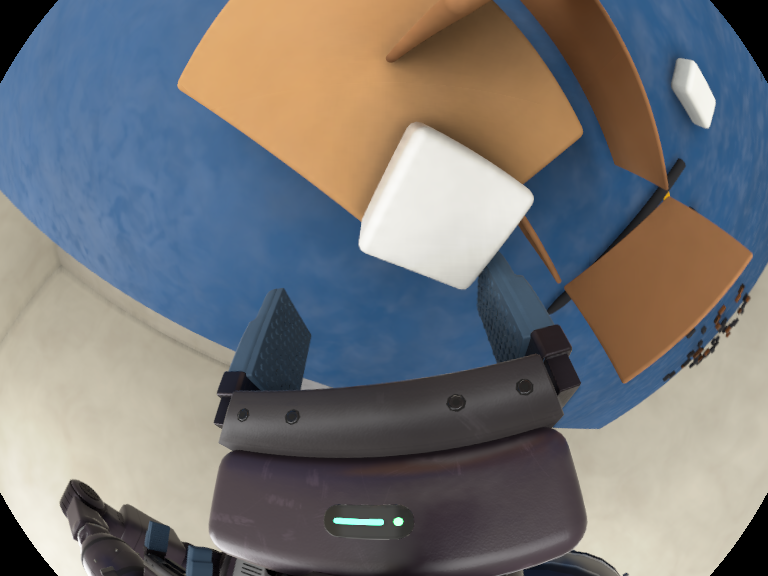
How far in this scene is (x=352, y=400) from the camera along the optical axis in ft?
0.21

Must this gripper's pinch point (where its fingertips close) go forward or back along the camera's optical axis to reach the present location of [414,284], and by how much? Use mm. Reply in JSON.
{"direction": "forward", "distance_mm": 94}

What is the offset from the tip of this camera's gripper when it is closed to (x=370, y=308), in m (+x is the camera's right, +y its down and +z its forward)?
(-0.013, 0.014, 0.111)

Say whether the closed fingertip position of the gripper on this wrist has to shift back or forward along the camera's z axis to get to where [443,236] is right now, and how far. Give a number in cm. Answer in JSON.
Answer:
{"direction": "back", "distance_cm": 4.3}

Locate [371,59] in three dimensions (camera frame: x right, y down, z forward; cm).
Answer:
(-0.4, -8.1, 6.8)

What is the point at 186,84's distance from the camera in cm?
6.3

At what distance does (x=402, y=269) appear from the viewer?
214 millimetres

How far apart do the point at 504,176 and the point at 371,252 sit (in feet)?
0.17

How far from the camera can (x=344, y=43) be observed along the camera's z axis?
0.06m

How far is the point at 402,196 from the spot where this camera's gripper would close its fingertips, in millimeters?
63

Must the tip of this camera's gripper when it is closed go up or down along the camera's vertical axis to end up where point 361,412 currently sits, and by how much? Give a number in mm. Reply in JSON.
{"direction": "down", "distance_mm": 26}

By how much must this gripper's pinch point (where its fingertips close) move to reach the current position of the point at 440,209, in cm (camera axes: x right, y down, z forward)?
(1.8, -3.1, -4.9)

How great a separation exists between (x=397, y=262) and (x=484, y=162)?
0.154 feet

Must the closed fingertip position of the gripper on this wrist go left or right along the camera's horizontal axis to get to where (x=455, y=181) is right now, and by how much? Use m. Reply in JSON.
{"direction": "right", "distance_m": 0.022}

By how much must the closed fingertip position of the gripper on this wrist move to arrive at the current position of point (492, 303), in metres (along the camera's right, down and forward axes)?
(0.045, 0.001, -0.029)

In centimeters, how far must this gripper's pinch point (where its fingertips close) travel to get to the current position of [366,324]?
13.1

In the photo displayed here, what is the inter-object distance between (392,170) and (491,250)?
4.7 centimetres

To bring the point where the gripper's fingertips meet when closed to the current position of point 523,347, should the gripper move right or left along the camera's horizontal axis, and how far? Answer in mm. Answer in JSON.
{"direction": "right", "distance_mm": 46}

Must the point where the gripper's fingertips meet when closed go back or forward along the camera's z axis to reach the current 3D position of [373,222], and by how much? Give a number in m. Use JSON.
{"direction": "back", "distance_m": 0.045}

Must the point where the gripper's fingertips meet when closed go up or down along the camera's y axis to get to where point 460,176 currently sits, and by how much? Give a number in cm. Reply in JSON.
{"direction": "up", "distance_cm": 4.0}
